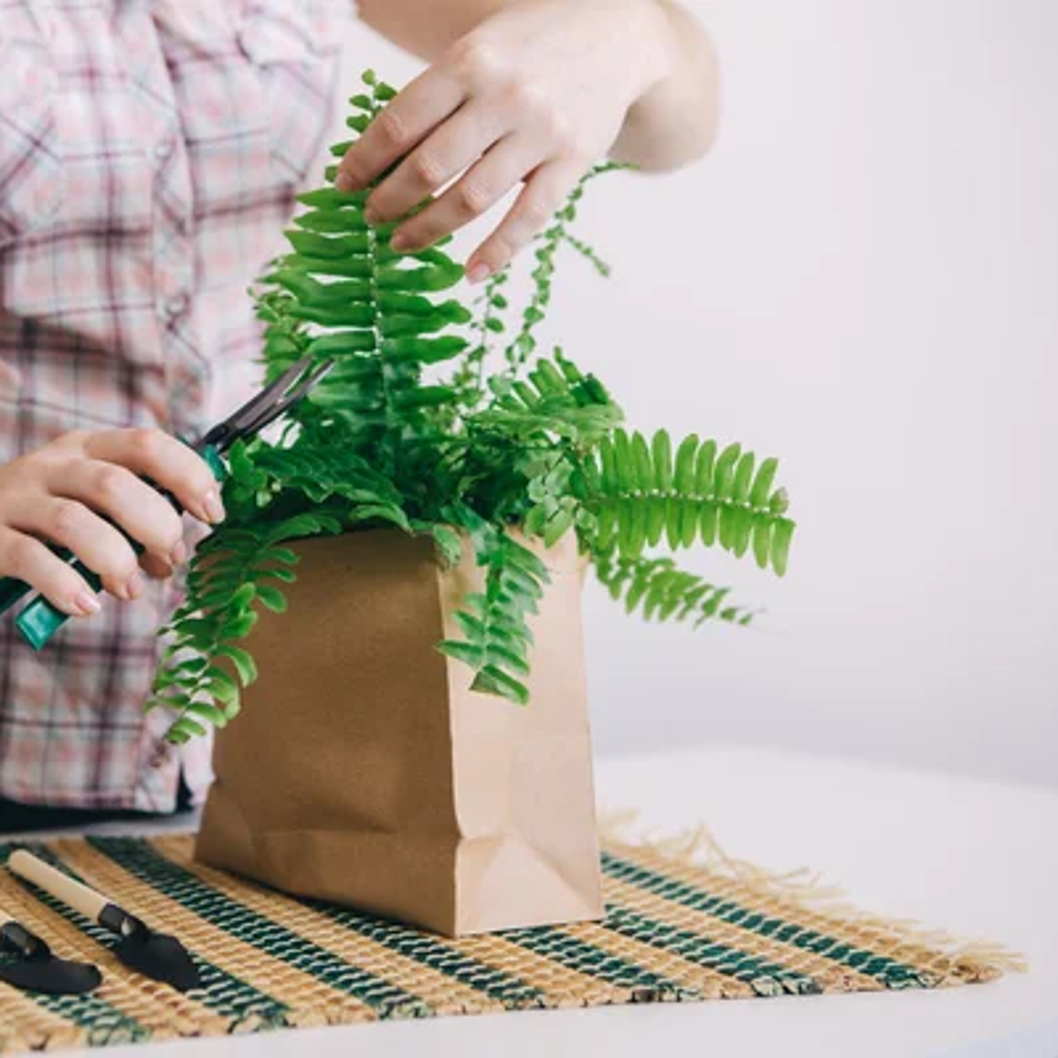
**Is the distance from the camera to the fern plant smaller than the distance from the camera to point [128, 794]?**
Yes.

**How far into the scene is the garden hand tool at [212, 458], counting from the camera?**
About 999 millimetres.

**what is distance of the brown paper bag to the camera**
About 1005 millimetres.

**Estimate depth: point [406, 691].**
About 1006 millimetres.

**Quick one: depth of point [244, 170]?**
About 1408 millimetres.

**Looking at this photo, what's the depth of point [342, 731]?**
About 1029 millimetres.

**Give an estimate of the distance between the garden hand tool at [212, 458] and the fern plant at [450, 458].**
About 110 millimetres.

